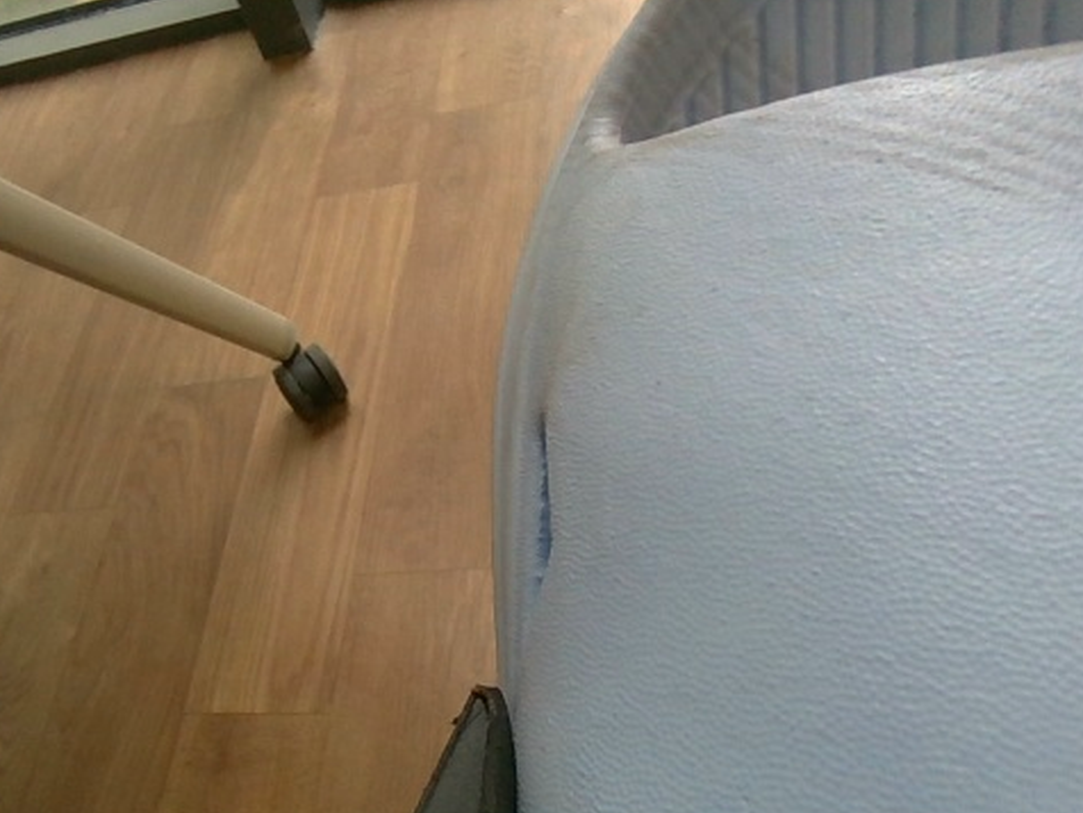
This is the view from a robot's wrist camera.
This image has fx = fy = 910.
the castor measured width (cm) = 4.5
